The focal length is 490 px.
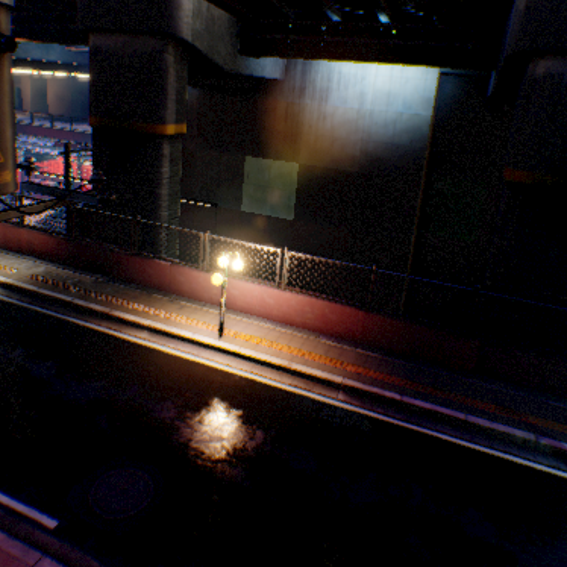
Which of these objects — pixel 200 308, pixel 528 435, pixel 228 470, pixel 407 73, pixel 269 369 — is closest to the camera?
pixel 228 470

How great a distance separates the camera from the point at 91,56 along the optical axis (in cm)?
1548

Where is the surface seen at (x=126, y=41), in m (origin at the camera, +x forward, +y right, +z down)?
(14.80, -5.19, -7.99)

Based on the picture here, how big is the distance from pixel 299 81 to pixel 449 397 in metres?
16.7

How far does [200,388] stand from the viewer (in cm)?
1161

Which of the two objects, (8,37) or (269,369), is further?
(269,369)

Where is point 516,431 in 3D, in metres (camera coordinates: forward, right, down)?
(11.08, 4.91, 3.01)

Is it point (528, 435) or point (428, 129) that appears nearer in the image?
point (528, 435)

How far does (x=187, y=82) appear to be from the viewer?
15944mm

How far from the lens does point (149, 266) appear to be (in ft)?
50.7

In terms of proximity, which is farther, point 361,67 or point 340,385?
point 361,67

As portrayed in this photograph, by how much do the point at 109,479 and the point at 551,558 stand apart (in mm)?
7324

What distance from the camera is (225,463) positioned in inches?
379

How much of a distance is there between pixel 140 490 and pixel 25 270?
408 inches

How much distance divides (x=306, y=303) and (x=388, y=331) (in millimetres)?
2318

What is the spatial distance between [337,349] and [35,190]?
9765 millimetres

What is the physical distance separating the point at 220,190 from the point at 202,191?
116 centimetres

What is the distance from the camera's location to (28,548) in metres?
7.46

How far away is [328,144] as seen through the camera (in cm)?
2322

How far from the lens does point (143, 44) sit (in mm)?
14628

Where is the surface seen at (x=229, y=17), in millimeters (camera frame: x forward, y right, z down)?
(16523, -1990, -9820)

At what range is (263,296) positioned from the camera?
14.3m

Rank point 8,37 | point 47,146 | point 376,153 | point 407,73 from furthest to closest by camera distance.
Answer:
point 47,146, point 376,153, point 407,73, point 8,37
